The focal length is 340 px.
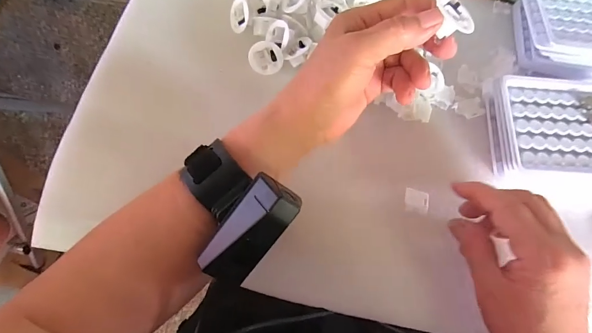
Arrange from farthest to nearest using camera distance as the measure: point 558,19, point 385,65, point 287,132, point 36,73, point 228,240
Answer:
1. point 36,73
2. point 558,19
3. point 385,65
4. point 287,132
5. point 228,240

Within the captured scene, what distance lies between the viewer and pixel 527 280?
0.670ft

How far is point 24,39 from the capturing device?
4.095 ft

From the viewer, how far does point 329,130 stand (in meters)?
0.249

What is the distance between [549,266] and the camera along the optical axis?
7.76 inches

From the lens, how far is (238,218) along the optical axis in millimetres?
203

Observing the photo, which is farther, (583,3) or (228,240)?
(583,3)

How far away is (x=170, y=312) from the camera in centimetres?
23.5

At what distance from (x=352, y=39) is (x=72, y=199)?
253 mm

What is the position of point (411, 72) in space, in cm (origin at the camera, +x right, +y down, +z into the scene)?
(8.7, -7.0, 25.4)

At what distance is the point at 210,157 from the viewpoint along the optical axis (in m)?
0.228

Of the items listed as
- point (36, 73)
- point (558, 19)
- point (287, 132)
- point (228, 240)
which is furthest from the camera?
point (36, 73)

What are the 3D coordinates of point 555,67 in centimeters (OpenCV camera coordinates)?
(25.8, -9.8, 33.8)

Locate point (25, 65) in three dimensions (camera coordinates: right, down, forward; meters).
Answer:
(-0.952, -0.357, 1.199)

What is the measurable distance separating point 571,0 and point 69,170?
494mm

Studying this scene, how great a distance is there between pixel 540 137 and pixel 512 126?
0.025m

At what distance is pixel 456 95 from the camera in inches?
13.24

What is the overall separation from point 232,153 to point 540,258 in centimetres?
20.0

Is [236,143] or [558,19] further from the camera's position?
[558,19]

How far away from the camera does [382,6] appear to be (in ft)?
0.781

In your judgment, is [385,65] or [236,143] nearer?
[236,143]

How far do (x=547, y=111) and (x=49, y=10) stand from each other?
5.306 feet
